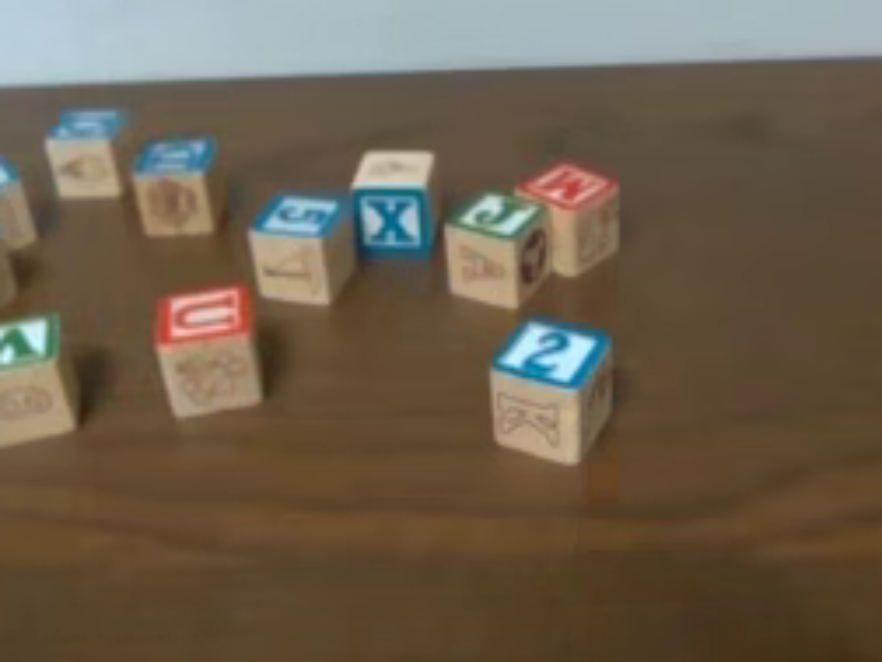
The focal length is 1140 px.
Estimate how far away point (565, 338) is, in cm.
35.8
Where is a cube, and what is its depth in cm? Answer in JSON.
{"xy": [551, 369], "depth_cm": 34.4}
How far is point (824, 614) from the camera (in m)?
0.30
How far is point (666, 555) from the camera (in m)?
0.32
